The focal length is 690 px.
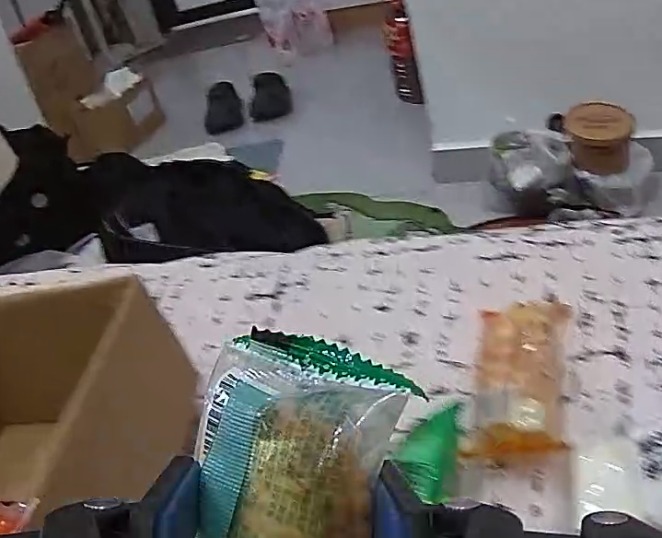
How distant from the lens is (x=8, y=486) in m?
0.36

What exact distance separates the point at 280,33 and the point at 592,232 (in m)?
2.12

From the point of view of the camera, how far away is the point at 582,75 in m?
1.24

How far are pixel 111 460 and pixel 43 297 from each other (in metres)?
0.12

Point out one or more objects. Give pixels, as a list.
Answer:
- clear green-edged cookie packet (293, 485)

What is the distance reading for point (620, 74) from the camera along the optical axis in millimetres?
1216

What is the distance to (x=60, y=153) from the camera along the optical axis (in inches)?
59.22

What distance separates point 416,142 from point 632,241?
49.18 inches

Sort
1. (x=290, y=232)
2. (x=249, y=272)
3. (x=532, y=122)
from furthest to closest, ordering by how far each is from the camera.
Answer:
(x=532, y=122)
(x=290, y=232)
(x=249, y=272)

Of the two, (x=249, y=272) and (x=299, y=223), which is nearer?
(x=249, y=272)

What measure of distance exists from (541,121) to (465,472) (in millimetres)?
1153

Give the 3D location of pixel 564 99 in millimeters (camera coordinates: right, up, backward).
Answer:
(465, 338, -1280)

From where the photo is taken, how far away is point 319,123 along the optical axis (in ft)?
6.00

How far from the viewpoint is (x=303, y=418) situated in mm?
126

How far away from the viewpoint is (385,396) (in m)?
0.13

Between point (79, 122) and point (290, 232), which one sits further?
point (79, 122)

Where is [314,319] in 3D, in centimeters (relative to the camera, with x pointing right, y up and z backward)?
(-1.0, -3.0, -41.9)

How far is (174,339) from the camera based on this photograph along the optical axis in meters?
0.35
